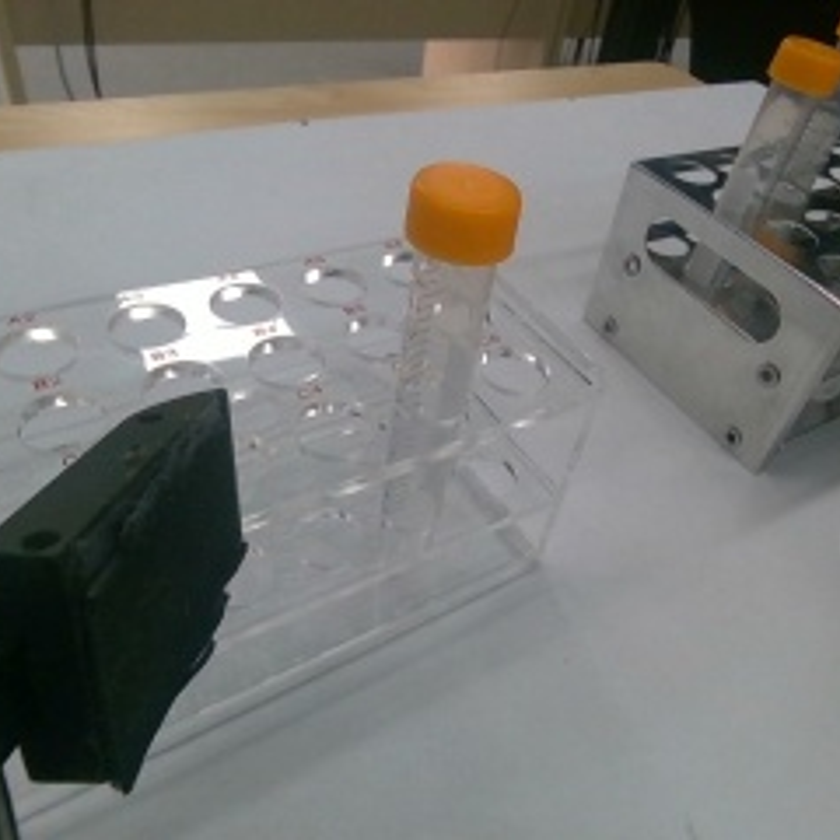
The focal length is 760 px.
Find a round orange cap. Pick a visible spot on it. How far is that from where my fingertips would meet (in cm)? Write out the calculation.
Where the fingertips would meet: at (532, 433), depth ≈ 11.2 cm
Round orange cap: at (806, 64), depth ≈ 23.0 cm
Ahead = object depth - fingertip depth = 23.0 - 11.2 = 11.8 cm
Right of the fingertips ≈ 9.4 cm
Down from the fingertips ≈ -11.0 cm
Total distance = sqrt(ahead^2 + right^2 + down^2) = sqrt(11.8^2 + 9.4^2 + (-11.0)^2) = 18.7 cm
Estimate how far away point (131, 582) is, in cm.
6.8
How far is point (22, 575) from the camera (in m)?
0.061
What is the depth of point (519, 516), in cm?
24.1
